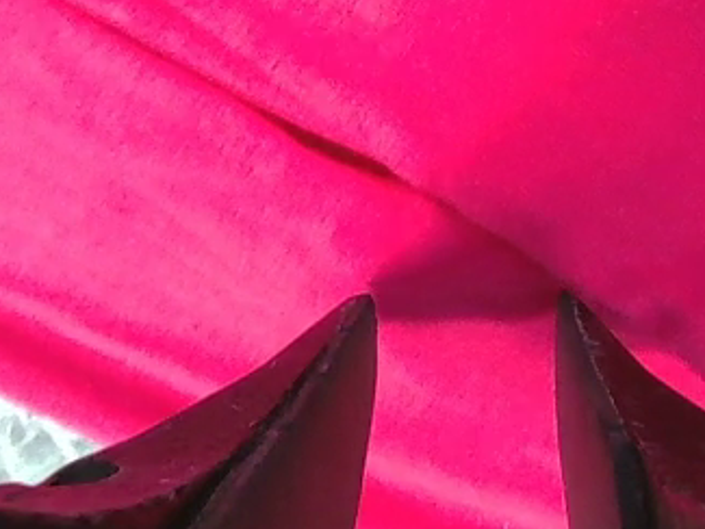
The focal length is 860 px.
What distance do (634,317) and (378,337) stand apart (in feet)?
0.16

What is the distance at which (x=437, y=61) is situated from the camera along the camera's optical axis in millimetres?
122

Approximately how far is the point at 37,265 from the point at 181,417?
96mm

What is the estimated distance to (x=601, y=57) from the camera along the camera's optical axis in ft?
0.37

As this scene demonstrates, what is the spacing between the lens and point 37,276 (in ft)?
0.60

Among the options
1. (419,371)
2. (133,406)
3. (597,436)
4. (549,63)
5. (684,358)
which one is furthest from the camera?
(133,406)

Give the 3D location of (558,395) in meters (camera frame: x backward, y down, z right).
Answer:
(-0.138, 0.022, 0.034)

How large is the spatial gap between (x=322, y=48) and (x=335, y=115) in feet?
0.04

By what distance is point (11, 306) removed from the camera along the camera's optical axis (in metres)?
0.19

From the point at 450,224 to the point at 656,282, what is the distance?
0.113 feet

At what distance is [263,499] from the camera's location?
0.08 m

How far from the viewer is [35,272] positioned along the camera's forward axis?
183 millimetres

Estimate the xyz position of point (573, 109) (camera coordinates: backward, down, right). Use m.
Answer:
(-0.118, -0.022, 0.032)

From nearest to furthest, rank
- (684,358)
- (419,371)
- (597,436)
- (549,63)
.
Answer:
(597,436) → (549,63) → (684,358) → (419,371)

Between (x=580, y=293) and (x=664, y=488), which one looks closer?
(x=664, y=488)

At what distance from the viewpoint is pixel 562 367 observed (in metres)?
0.13

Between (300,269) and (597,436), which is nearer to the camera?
(597,436)

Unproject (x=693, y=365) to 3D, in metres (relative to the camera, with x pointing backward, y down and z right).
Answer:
(-0.138, 0.017, 0.057)

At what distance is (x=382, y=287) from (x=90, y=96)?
5.9 centimetres

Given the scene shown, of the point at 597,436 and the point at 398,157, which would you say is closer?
the point at 597,436

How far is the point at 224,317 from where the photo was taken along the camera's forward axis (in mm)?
174

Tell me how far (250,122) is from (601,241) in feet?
0.20

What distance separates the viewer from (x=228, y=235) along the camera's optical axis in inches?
6.17
